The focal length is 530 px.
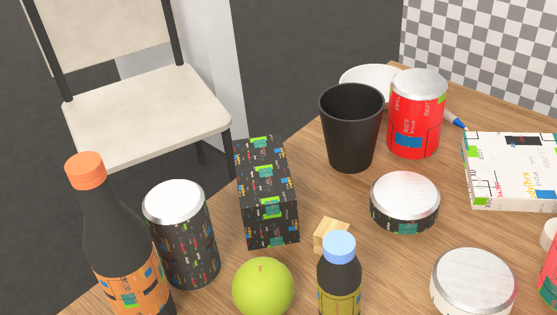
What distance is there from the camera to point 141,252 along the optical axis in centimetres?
48.6

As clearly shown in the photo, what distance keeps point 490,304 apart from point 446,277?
0.049 metres

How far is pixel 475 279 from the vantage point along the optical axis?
1.796 feet

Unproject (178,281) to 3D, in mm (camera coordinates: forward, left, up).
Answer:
(593, 112, -140)

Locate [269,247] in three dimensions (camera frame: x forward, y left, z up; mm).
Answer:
(644, 11, -109)

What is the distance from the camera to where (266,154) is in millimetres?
660

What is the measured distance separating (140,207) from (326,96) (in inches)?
54.86

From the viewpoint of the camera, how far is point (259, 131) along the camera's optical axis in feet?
7.349

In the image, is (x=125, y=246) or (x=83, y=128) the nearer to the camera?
(x=125, y=246)

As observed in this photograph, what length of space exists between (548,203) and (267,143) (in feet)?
1.155

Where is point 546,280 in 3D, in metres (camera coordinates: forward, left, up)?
(0.543, -0.276, -0.127)

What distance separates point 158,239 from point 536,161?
0.489 m

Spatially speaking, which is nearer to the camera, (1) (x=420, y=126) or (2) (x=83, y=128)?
(1) (x=420, y=126)

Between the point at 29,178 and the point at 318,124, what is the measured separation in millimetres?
1691

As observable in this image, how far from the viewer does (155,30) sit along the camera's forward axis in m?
1.700

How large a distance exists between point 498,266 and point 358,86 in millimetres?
292

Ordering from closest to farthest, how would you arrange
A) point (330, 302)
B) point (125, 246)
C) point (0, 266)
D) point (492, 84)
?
point (125, 246), point (330, 302), point (492, 84), point (0, 266)

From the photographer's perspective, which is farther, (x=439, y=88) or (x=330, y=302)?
(x=439, y=88)

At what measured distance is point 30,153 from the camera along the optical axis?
2247 millimetres

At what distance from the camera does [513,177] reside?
670mm

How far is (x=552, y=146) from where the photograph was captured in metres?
0.708

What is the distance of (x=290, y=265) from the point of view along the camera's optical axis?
62.3 cm

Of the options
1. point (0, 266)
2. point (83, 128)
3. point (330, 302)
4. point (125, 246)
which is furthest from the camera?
point (0, 266)
